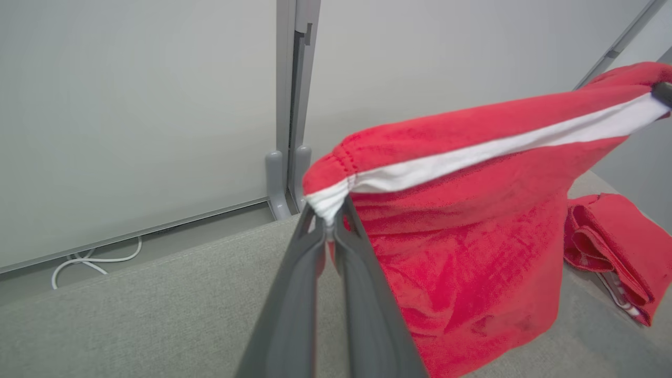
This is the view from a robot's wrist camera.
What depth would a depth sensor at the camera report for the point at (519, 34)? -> 540 mm.
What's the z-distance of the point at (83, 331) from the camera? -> 232 mm.
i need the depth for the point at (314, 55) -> 429 mm.
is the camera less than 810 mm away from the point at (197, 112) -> Yes.
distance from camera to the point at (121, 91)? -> 361 mm.
